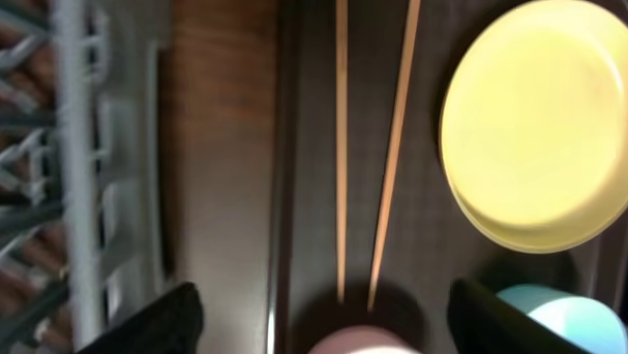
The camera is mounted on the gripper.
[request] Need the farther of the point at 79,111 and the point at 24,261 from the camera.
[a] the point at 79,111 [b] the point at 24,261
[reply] b
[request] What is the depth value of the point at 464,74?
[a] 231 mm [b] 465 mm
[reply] a
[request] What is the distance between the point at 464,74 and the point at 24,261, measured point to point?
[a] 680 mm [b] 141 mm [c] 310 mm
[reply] c
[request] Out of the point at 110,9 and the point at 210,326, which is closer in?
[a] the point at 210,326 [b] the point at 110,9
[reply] b
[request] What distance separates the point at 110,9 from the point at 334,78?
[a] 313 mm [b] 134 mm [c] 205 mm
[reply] b
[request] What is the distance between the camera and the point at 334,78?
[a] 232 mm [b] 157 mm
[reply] a
